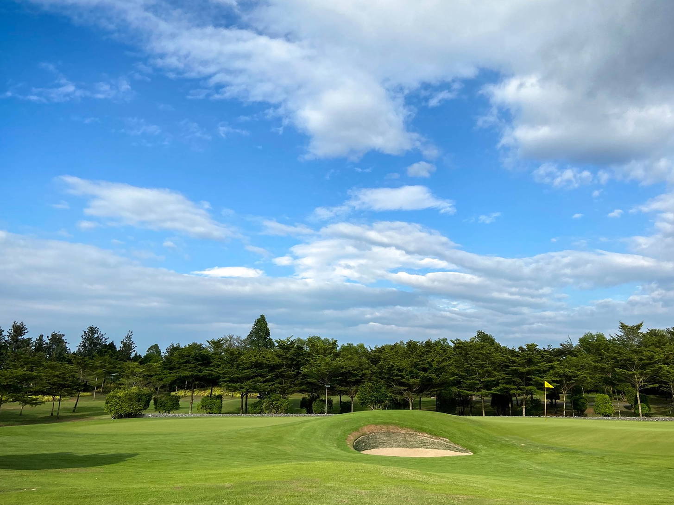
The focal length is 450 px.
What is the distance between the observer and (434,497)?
41.7ft

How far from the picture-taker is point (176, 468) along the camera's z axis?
1961 cm

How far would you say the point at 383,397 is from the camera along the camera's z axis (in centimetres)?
6328

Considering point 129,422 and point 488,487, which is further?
point 129,422

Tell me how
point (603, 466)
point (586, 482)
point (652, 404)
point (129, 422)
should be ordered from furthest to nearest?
1. point (652, 404)
2. point (129, 422)
3. point (603, 466)
4. point (586, 482)

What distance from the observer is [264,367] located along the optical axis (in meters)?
66.5

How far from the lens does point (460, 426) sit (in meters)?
35.0

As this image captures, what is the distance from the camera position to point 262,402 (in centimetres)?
6062

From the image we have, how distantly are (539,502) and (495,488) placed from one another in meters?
3.52

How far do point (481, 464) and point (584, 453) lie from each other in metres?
6.79

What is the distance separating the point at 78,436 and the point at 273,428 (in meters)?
13.3

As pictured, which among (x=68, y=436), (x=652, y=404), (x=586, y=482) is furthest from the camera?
(x=652, y=404)

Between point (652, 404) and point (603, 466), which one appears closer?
point (603, 466)

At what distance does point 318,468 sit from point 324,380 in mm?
49184

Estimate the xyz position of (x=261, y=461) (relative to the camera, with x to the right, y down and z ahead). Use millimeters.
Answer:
(-3881, 10719, 22817)

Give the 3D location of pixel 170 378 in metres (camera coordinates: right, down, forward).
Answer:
(-24.89, 18.97, 66.63)

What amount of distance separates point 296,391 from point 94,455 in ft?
155

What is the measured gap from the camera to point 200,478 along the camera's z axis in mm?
15139

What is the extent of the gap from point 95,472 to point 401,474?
11.7 m

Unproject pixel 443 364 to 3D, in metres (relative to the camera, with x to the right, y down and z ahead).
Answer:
(15.60, 16.67, 66.08)

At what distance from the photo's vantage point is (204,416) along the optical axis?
174ft

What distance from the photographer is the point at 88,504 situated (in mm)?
10159

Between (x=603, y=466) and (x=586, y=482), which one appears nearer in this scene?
(x=586, y=482)
